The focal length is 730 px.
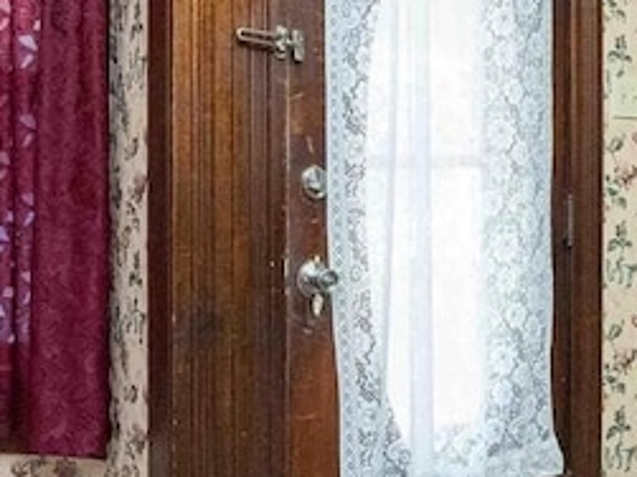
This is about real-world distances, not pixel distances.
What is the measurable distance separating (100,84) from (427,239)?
0.77m

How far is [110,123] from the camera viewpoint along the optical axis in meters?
1.66

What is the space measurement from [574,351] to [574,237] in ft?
0.93

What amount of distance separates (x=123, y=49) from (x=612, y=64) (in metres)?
1.17

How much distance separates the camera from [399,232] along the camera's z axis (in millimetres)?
1517

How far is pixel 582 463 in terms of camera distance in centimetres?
180

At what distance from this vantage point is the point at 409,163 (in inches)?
59.3

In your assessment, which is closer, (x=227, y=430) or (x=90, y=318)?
(x=227, y=430)

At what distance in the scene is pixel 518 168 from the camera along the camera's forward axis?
1642 millimetres

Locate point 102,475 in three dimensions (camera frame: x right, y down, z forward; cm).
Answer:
(-46, 52, 178)

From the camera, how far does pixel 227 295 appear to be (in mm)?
1359

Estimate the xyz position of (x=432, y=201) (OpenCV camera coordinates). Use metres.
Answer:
(0.25, -0.08, 1.55)

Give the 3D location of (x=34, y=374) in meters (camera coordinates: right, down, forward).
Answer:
(-0.58, 0.28, 1.70)

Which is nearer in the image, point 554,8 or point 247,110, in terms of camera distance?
point 247,110

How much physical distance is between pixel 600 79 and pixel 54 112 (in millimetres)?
1262

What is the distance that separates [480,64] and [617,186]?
55 centimetres

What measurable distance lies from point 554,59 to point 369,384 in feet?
2.92

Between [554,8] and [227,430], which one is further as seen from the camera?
[554,8]

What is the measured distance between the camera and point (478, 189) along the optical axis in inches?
62.9

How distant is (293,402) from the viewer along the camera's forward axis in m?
1.46

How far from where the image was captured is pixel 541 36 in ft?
5.41
